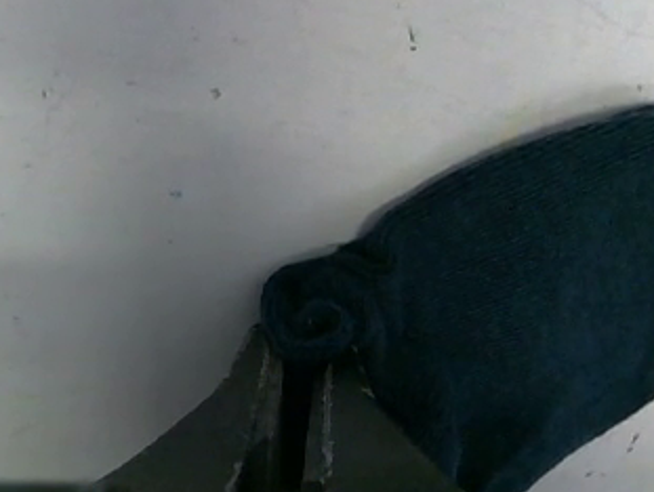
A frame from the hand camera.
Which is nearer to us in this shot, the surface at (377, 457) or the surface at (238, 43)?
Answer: surface at (377, 457)
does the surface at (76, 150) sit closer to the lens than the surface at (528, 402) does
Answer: yes
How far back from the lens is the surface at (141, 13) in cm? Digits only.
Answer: 11.7
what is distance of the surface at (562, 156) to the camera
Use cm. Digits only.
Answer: 15.9
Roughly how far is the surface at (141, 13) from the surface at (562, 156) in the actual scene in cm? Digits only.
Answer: 8.5
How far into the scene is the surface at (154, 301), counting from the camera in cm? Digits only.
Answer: 13.9
